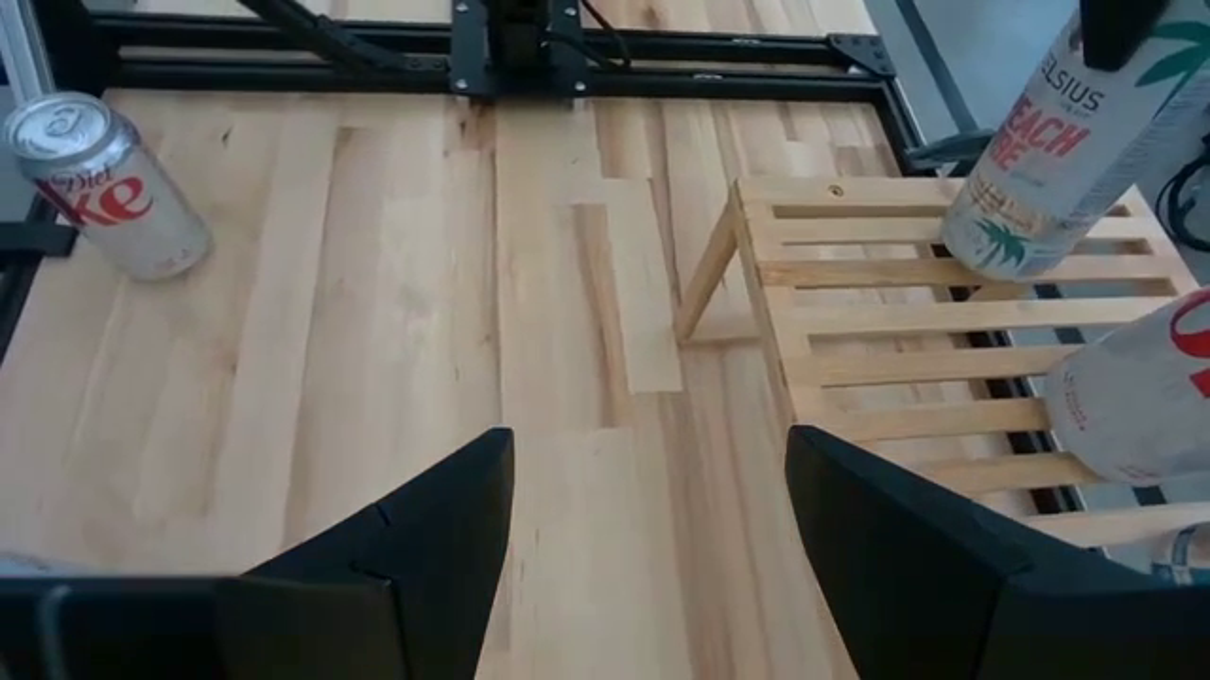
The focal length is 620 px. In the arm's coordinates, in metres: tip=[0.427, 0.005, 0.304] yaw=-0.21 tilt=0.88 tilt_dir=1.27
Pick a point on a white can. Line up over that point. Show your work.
White can: pixel (1093, 116)
Where the gripper would land: (568, 621)
Error right in the picture ≈ 0.182 m
Error up in the picture ≈ 0.152 m
Picture right, in the arm's axes = (cos(yaw), sin(yaw)) = (cos(-0.21), sin(-0.21)) = (0.978, -0.208)
Picture up, in the arm's axes = (-sin(yaw), cos(yaw)) = (0.208, 0.978)
Move = error right × picture right + error up × picture up = 0.182 × (0.978, -0.208) + 0.152 × (0.208, 0.978) = (0.210, 0.111) m
Target = tip + move = (0.427, 0.005) + (0.210, 0.111) = (0.637, 0.116) m
Distance to move = √(0.210² + 0.111²) = 0.238 m
Lined up already (within 0.02 m)? 0.238 ≥ 0.02, so no
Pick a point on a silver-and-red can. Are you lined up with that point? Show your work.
Silver-and-red can: pixel (99, 176)
Where the gripper would land: (568, 621)
Error right in the picture ≈ -0.293 m
Error up in the picture ≈ 0.230 m
Picture right, in the arm's axes = (cos(yaw), sin(yaw)) = (cos(-0.21), sin(-0.21)) = (0.978, -0.208)
Picture up, in the arm's axes = (-sin(yaw), cos(yaw)) = (0.208, 0.978)
Move = error right × picture right + error up × picture up = -0.293 × (0.978, -0.208) + 0.230 × (0.208, 0.978) = (-0.239, 0.286) m
Target = tip + move = (0.427, 0.005) + (-0.239, 0.286) = (0.188, 0.291) m
Distance to move = √((-0.239)² + 0.286²) = 0.373 m
Lined up (within 0.02 m)? 0.373 ≥ 0.02, so no
